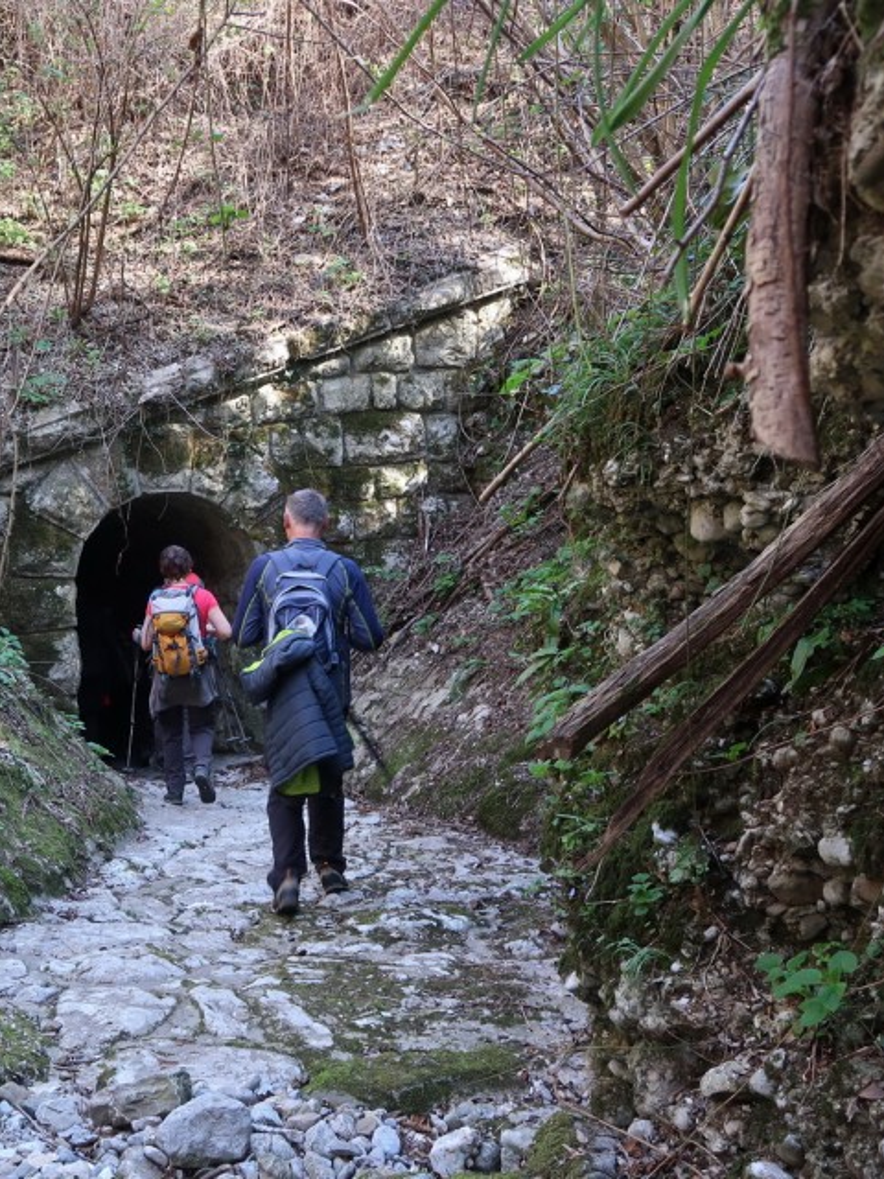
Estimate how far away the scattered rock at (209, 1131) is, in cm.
309.2
